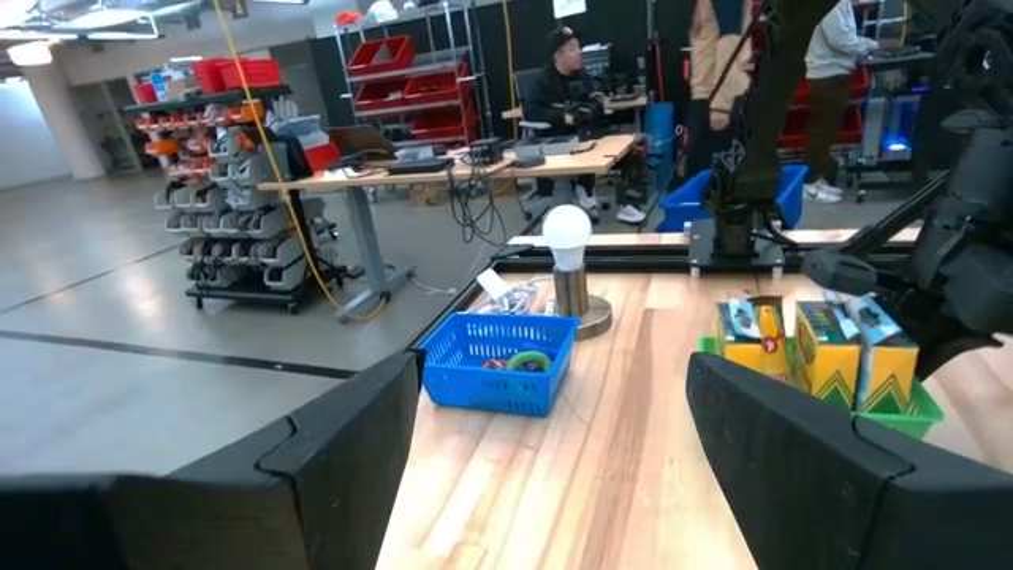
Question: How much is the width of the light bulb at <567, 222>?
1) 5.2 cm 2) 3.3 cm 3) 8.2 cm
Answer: 1

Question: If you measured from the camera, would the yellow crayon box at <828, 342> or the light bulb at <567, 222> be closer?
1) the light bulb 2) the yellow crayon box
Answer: 2

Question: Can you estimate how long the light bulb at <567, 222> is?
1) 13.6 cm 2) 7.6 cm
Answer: 2

